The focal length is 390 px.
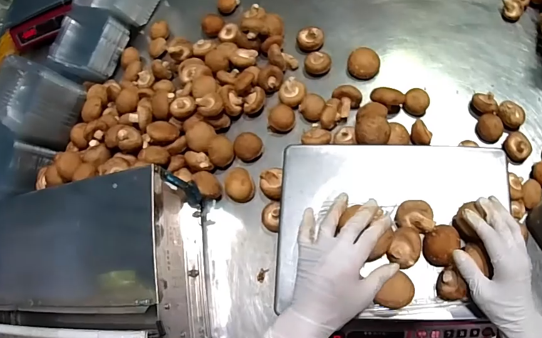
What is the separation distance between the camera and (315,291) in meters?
0.36

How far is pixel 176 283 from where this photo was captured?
1.562 feet

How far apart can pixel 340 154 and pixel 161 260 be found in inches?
10.43

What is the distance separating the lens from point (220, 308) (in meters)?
0.56

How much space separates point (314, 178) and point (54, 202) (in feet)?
1.22

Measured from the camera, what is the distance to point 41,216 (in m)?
0.49

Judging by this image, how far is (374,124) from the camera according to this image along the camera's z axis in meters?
0.53

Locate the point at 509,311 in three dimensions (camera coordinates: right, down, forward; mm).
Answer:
(248, 146, 325)

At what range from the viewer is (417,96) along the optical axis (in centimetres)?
56.9

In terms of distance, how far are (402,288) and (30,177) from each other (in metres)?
0.66

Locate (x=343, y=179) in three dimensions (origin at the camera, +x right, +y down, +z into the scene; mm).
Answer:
(92, 13, 487)

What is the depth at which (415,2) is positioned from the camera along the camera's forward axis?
66.6 cm

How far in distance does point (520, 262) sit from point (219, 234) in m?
0.45

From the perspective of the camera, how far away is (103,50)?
0.70 meters

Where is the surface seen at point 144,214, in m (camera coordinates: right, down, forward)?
(-0.160, 0.055, 0.465)

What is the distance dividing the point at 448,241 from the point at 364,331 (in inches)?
6.17

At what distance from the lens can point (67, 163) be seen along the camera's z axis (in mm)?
596
